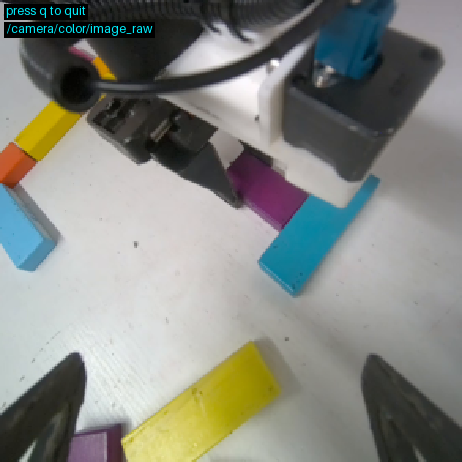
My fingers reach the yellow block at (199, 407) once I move 1.0 centimeters left, 7.3 centimeters down and 3.1 centimeters forward.
